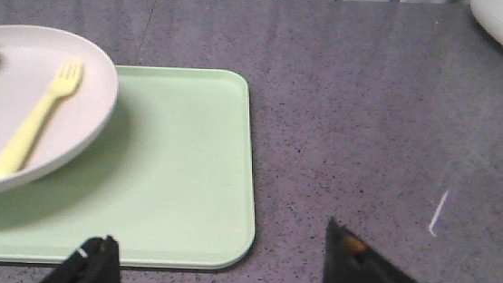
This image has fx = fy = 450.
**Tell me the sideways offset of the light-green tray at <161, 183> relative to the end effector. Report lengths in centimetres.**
left 4.7 cm

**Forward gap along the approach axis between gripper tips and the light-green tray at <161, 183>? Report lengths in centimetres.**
around 25.7 cm

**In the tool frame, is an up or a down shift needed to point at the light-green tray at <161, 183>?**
down

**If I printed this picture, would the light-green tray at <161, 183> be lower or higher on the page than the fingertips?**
higher

